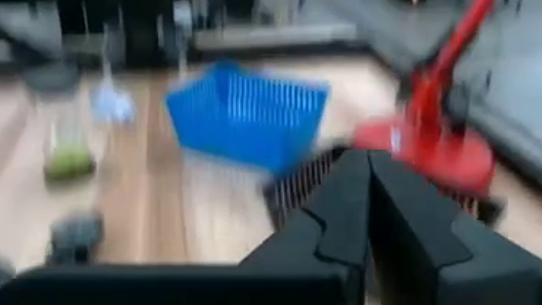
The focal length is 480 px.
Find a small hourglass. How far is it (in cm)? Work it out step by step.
Position in the image: (52, 82)
Edge pixels: (49, 67), (72, 179)
Apparent span = √((72 − 49)² + (179 − 67)²) = 114 px
Real span ≈ 10.6 cm
Distance = focal length × real span / apparent span = 480 × 10.6 / 114 = 44.6 cm
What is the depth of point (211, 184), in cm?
45.4
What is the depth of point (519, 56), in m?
3.627
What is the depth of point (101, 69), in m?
0.708
